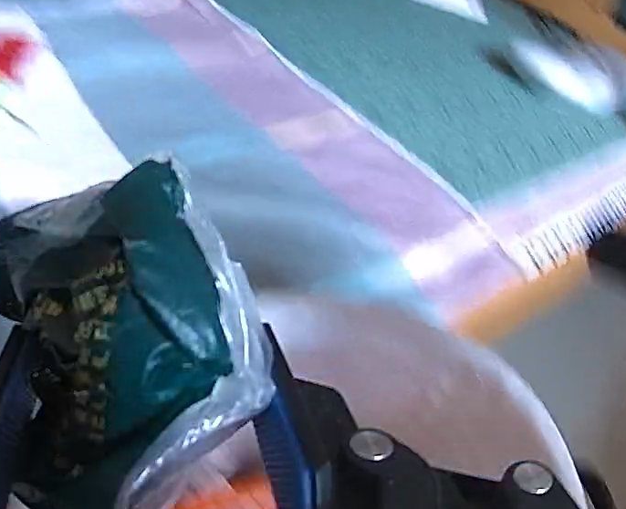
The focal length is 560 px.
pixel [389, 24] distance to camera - 98.3 centimeters
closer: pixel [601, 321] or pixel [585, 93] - pixel [601, 321]
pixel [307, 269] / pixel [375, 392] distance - 13.2 centimeters
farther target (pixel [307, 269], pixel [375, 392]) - pixel [307, 269]
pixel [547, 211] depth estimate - 63.0 centimeters
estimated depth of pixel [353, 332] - 33.2 centimeters
